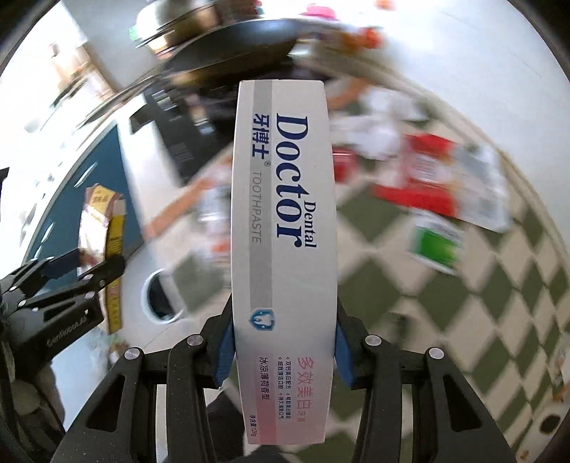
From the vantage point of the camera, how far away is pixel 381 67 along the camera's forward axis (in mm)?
313

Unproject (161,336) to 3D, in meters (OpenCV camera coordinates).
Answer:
(-0.700, 0.555, 1.055)

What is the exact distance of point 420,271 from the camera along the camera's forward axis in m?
0.22

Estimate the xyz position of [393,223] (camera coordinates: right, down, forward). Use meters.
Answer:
(0.135, -0.021, 0.245)

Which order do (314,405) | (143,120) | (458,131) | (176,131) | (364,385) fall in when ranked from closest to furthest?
(364,385) → (314,405) → (458,131) → (176,131) → (143,120)

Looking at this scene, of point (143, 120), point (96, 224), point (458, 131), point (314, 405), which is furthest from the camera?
point (143, 120)

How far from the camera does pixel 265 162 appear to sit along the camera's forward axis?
90 millimetres

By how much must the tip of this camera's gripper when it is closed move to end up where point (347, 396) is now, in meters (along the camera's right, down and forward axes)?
(0.070, 0.134, 0.062)

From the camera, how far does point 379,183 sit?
265mm

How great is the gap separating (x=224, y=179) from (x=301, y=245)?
0.880 feet

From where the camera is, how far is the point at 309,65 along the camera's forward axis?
39.5 cm

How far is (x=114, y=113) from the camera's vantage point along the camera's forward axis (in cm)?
59.9

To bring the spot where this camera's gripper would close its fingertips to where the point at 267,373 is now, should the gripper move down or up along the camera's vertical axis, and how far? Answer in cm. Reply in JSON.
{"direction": "down", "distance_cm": 2.3}

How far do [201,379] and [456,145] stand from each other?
1.324ft

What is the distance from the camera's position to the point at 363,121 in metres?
0.29

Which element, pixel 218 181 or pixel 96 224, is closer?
pixel 96 224

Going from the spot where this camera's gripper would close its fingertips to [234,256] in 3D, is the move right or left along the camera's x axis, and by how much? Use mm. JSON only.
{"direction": "left", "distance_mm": 21}

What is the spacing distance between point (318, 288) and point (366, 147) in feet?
0.89

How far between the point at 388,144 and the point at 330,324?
291 millimetres

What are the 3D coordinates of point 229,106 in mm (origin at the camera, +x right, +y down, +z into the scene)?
(-107, -272, 380)

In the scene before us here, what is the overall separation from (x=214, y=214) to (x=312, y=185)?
0.24m

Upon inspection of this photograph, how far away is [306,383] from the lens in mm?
86

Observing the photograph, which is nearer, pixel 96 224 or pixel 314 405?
pixel 314 405

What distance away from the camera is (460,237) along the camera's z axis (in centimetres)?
21.2

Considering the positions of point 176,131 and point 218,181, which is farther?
point 176,131

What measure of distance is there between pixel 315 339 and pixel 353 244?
0.588 feet

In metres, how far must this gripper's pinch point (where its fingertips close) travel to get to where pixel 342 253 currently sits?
0.14
